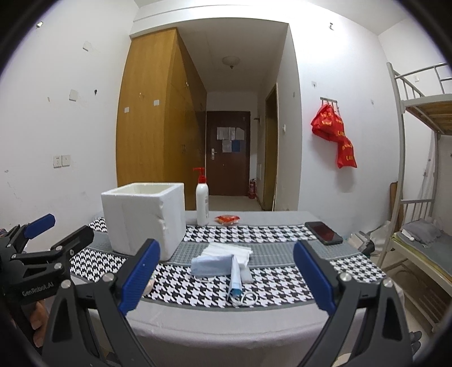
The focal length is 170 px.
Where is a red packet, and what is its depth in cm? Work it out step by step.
Pixel: (227, 219)
Endpoints: (214, 220), (239, 220)
Size in pixels = 239 - 214 = 25 px
Physical size ≈ 9.2 cm
Depth = focal length * physical size / size in pixels = 170 * 9.2 / 25 = 62.6 cm
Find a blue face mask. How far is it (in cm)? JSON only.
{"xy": [215, 264], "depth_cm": 32.4}
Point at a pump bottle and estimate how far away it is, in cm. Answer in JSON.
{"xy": [202, 205], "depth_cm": 57.1}
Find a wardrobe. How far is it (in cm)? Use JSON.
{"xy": [158, 118], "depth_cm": 146.5}
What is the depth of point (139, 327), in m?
0.177
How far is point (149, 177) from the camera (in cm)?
158.5
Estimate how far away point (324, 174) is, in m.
1.406
